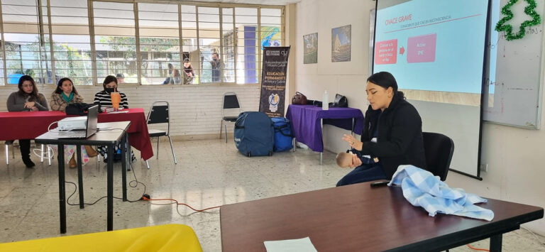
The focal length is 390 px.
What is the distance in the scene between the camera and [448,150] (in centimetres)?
208

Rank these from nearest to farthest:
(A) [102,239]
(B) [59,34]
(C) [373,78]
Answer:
(A) [102,239]
(C) [373,78]
(B) [59,34]

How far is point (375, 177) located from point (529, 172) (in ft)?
4.03

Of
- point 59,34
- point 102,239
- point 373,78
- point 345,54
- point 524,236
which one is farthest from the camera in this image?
point 59,34

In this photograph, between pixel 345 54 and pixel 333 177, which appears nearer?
pixel 333 177

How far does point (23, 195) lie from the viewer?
376 cm

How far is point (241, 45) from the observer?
24.0ft

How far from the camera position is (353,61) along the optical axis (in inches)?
205

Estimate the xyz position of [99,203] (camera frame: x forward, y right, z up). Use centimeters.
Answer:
(354, -157, -70)

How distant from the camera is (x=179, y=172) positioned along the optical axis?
185 inches

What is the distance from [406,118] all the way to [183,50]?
18.0 ft

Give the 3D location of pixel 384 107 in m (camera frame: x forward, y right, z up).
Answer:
(2.37, 0.68, 0.11)

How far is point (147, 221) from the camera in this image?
312 cm

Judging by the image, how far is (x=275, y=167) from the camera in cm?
493

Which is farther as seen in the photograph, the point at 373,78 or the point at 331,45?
the point at 331,45

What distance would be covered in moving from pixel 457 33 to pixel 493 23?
0.33 metres

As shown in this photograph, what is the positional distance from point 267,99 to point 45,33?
379 centimetres

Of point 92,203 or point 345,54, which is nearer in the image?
point 92,203

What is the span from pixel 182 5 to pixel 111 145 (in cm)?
490

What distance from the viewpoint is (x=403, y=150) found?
2189 millimetres

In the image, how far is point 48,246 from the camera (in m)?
1.31

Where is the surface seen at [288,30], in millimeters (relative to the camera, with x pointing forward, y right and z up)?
(7145, 294, 1761)

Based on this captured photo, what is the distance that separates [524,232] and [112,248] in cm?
285
